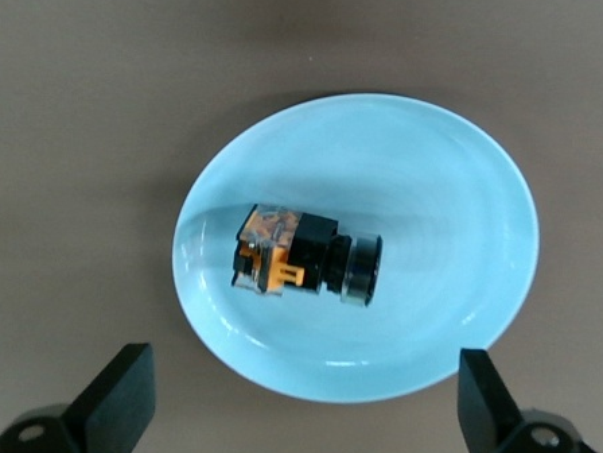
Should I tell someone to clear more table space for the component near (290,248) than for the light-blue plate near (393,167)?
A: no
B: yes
A: no
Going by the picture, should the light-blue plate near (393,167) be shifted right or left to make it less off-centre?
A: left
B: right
A: left
